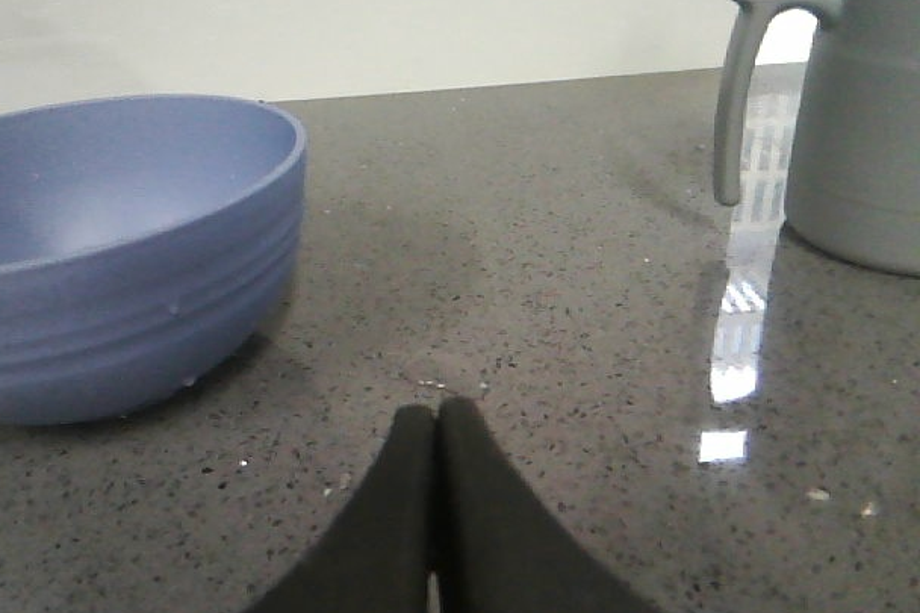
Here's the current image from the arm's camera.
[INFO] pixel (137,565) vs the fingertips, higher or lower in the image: lower
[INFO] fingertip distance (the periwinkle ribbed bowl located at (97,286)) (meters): 0.11
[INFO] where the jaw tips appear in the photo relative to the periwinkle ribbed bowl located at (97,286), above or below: below
